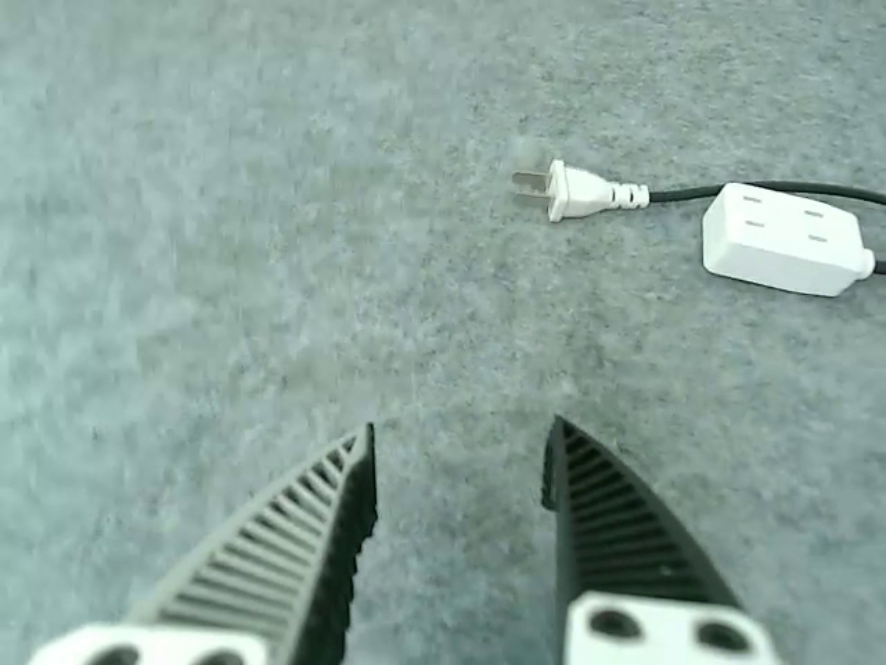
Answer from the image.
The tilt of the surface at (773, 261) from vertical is 3 deg.
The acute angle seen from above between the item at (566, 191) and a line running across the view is 11 deg.
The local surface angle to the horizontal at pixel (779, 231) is 6 deg.
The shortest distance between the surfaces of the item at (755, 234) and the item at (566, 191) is 2 cm.
